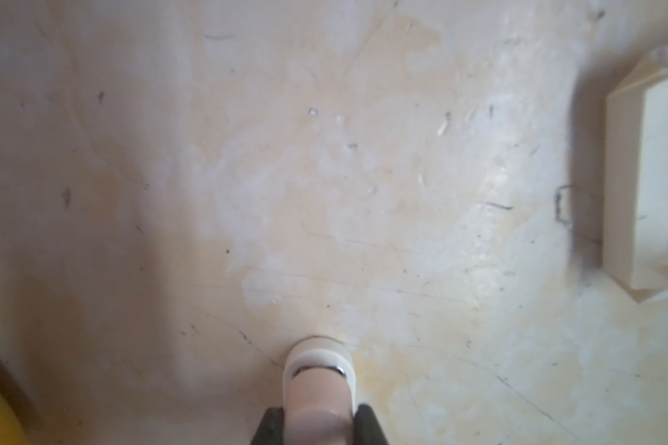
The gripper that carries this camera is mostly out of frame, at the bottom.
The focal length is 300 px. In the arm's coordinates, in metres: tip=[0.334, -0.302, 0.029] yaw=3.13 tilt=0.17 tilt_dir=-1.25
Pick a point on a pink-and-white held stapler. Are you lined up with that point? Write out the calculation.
Pink-and-white held stapler: pixel (317, 382)
Going straight down, the gripper lands at: (316, 427)
Error right in the image ~ 0.000 m
Error up in the image ~ 0.015 m
Image right, in the arm's axes = (cos(yaw), sin(yaw)) = (cos(3.13), sin(3.13)) = (-1.000, 0.012)
Image up, in the arm's axes = (-sin(yaw), cos(yaw)) = (-0.012, -1.000)
Move = error right * image right + error up * image up = 0.000 * (-1.000, 0.012) + 0.015 * (-0.012, -1.000) = (0.000, -0.015) m
Goal = tip + move = (0.334, -0.302) + (0.000, -0.015) = (0.334, -0.317) m
Distance to move = sqrt(0.000**2 + (-0.015)**2) = 0.015 m
Lined up (within 0.02 m)? 0.015 < 0.02, so yes
